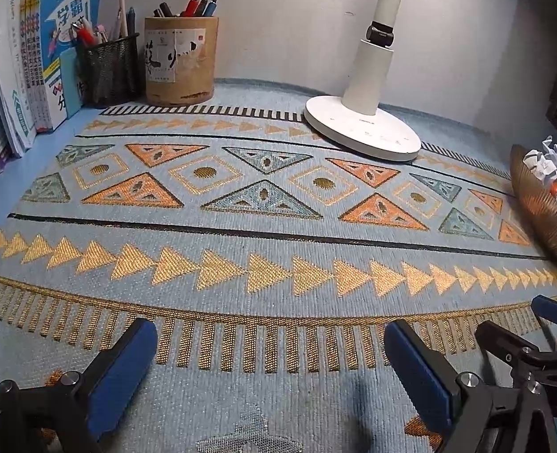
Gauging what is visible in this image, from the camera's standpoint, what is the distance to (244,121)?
29.4 cm

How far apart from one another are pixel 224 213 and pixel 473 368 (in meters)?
0.202

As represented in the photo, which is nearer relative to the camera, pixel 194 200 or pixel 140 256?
pixel 140 256

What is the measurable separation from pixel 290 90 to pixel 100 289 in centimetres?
37.4

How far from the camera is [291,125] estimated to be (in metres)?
0.306

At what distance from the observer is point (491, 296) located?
170mm

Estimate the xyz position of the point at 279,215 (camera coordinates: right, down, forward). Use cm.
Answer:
(0.1, -0.8, 19.4)

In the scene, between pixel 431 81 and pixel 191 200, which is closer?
pixel 191 200

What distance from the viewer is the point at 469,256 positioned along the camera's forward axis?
198mm

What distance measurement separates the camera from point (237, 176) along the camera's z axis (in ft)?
0.717

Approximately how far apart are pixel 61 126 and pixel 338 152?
352mm

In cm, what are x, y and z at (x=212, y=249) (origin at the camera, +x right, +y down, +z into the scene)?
(-4.0, 1.4, 16.3)

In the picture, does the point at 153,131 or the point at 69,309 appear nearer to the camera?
the point at 69,309

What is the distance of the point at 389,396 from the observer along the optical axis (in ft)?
0.369

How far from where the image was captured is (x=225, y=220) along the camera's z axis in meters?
0.182

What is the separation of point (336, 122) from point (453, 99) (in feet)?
0.950

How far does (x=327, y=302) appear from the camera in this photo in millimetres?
149

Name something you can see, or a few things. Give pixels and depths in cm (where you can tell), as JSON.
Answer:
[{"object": "round wooden pen holder", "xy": [180, 61], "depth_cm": 26.7}, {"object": "patterned mat", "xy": [262, 221], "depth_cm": 18.7}, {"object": "black mesh pen cup", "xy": [108, 65]}]
